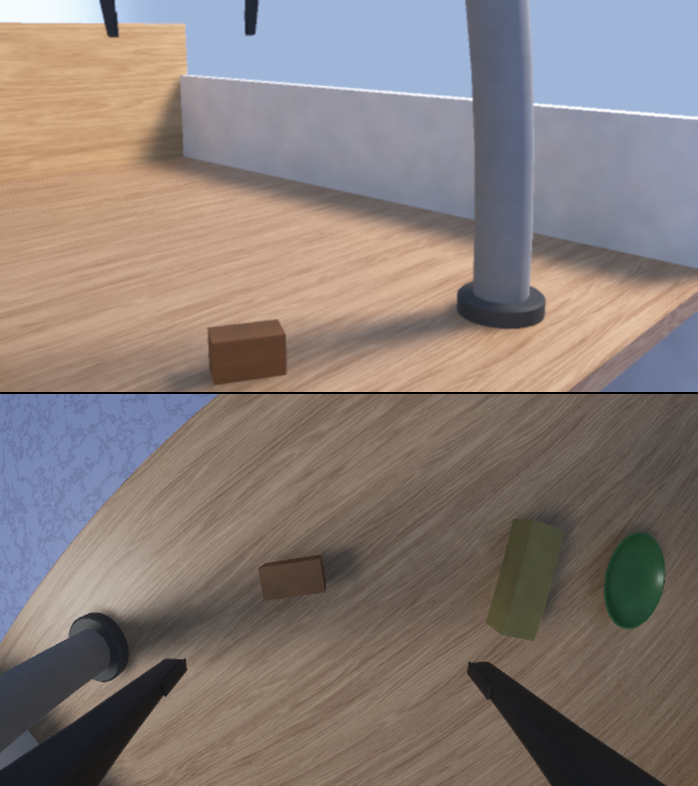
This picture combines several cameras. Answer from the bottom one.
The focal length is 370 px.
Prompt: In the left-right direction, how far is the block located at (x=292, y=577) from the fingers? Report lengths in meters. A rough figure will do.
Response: 0.03 m to the left.

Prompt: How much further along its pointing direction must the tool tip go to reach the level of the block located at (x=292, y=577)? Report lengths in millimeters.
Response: Approx. 241 mm.

